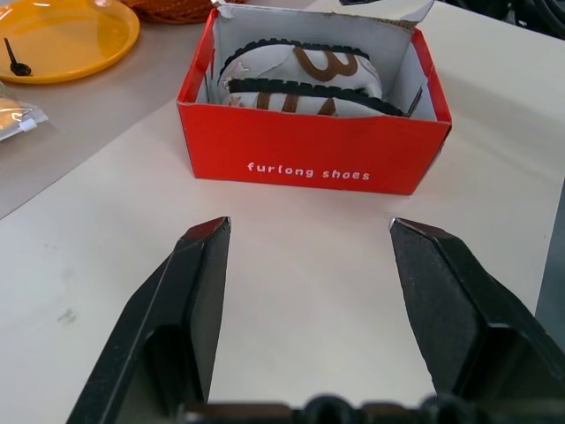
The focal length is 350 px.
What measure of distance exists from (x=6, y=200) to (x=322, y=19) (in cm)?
29.2

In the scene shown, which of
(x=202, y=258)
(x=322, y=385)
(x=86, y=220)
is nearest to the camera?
(x=202, y=258)

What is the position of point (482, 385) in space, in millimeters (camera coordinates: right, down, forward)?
(38, 33, 65)

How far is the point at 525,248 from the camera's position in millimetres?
261

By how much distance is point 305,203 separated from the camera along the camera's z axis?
0.270 meters

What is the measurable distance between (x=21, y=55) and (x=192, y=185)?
0.239m

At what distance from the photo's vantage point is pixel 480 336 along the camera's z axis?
0.201 ft

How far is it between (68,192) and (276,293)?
7.00 inches

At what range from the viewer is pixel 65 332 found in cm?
20.6

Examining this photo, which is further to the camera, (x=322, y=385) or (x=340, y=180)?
(x=340, y=180)

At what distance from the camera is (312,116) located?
22.3cm

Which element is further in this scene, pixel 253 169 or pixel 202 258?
pixel 253 169

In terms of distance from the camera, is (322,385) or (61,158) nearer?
(322,385)

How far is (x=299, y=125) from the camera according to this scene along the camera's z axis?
0.229 meters

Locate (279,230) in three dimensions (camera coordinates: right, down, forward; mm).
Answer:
(-2, 13, 254)

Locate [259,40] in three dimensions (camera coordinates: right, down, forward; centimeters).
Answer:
(-2.0, -15.2, 30.1)

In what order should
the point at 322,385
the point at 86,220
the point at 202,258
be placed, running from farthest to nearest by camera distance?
the point at 86,220 > the point at 322,385 > the point at 202,258

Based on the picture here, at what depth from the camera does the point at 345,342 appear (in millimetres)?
209

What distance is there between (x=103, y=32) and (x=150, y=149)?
0.183m

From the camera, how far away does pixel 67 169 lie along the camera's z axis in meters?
0.274

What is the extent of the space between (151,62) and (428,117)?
284 mm

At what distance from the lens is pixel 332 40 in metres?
0.307

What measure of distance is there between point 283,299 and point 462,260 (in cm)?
16.3
